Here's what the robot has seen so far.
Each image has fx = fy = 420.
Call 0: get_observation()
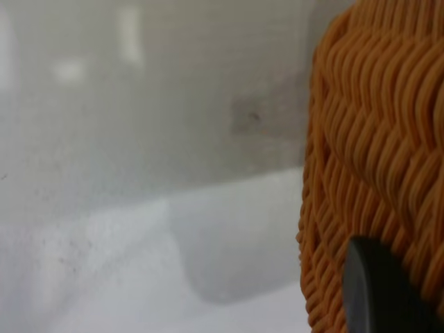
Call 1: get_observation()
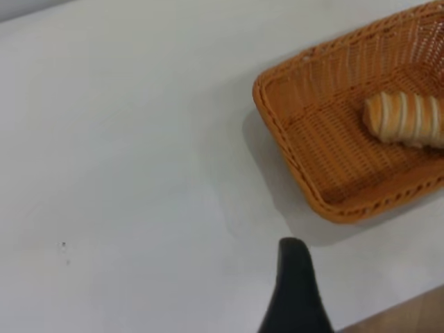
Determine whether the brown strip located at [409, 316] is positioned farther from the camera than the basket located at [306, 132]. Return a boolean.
false
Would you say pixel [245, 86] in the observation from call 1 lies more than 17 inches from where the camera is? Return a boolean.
true
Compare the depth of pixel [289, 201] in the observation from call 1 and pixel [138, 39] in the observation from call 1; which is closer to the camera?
pixel [289, 201] in the observation from call 1
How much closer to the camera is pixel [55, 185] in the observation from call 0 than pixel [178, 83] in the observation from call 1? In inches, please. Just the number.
15
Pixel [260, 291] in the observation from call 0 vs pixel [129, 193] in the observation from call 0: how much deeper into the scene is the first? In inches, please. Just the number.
2
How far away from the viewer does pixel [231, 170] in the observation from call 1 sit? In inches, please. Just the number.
21
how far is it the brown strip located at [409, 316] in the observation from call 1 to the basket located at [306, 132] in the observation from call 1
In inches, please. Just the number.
10
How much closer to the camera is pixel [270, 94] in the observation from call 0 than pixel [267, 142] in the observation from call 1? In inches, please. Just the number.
12
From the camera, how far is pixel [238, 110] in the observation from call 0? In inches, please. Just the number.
10
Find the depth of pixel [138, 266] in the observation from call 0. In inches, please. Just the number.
10
